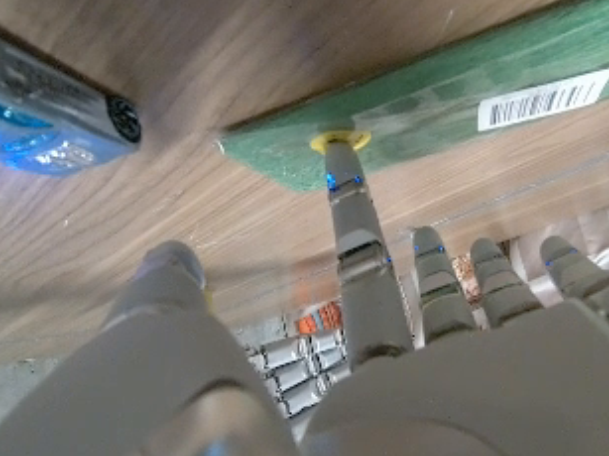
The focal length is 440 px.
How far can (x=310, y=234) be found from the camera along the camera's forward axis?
14.52 inches

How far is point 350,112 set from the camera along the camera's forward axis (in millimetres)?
165

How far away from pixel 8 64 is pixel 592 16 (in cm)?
16.7

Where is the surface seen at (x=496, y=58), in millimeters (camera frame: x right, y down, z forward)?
(68, -55, 145)

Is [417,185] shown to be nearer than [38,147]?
No

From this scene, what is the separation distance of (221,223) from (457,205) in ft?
0.635

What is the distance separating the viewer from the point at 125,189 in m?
0.226

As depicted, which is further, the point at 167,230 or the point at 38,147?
the point at 167,230

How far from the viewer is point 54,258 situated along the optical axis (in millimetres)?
311

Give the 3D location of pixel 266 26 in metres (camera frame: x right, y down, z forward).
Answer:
(-0.009, -0.053, 0.131)

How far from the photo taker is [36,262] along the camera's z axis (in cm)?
31.3

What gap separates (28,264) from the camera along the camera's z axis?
0.315m

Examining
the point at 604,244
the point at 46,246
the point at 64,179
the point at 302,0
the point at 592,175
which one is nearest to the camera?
the point at 302,0

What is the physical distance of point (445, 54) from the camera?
0.148 meters

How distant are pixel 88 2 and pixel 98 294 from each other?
1.157 ft

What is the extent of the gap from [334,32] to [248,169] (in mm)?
98

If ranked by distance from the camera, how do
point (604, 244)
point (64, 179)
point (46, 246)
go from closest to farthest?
point (64, 179) → point (46, 246) → point (604, 244)

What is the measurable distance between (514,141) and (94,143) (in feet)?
0.691

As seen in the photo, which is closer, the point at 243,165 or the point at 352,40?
the point at 352,40

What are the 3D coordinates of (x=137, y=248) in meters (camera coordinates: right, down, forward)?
(-0.105, 0.013, 0.321)

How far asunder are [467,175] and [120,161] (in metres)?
0.208

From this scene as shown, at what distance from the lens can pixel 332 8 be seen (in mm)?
126

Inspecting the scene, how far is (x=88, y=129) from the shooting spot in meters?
0.140
